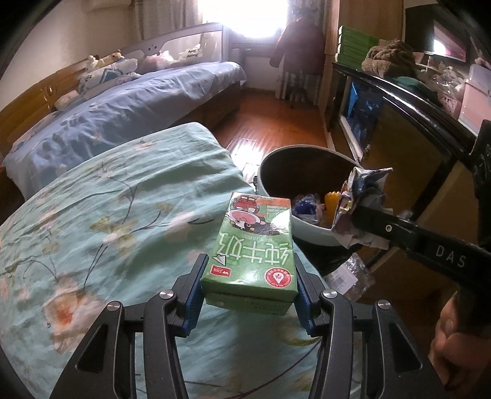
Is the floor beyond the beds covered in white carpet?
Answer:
No, that floor is reddish-brown and looks like wood.
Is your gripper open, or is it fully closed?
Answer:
It's open, with its two black jaws apart.
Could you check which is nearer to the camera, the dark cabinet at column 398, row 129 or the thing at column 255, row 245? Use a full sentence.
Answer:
Of the two, the dark cabinet at column 398, row 129 and the thing at column 255, row 245, the one nearest the camera is the thing at column 255, row 245.
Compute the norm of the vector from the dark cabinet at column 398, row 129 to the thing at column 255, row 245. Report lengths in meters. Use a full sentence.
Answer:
The segment joining the dark cabinet at column 398, row 129 and the thing at column 255, row 245 has a length of 0.494m.
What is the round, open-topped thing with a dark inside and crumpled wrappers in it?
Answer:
A trash bin
